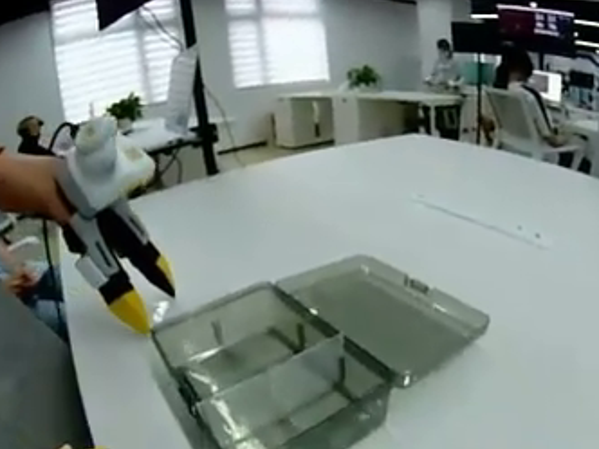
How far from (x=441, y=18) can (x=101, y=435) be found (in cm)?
636.3

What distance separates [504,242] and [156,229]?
55.6cm

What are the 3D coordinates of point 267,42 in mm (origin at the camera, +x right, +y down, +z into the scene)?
(-446, -2739, 5235)

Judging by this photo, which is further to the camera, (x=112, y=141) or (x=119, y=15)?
(x=119, y=15)

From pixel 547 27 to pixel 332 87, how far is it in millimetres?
4207

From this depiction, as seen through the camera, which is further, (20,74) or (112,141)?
(20,74)

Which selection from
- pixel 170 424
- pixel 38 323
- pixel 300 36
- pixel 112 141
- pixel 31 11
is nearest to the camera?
pixel 170 424

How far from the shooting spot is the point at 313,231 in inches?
21.90

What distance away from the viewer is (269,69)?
210.34 inches

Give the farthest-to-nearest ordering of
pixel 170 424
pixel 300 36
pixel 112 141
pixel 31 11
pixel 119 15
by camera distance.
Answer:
pixel 300 36 > pixel 31 11 > pixel 119 15 > pixel 112 141 > pixel 170 424

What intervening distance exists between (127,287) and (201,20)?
5.43 metres

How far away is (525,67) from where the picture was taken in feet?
5.68

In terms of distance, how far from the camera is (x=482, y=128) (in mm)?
3579

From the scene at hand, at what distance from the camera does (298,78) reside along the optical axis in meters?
5.59

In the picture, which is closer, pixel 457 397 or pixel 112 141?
pixel 457 397

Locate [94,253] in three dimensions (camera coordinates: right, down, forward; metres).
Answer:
(-0.182, 0.020, 0.305)

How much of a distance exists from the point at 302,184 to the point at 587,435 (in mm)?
677

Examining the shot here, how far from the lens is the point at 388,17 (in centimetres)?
610.2

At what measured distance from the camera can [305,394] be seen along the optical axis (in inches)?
9.96

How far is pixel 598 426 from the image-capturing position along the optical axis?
0.19m

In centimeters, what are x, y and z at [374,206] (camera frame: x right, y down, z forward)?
(12.6, -3.2, 64.0)

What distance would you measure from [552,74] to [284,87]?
157.78 inches

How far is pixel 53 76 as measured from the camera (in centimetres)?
398.4
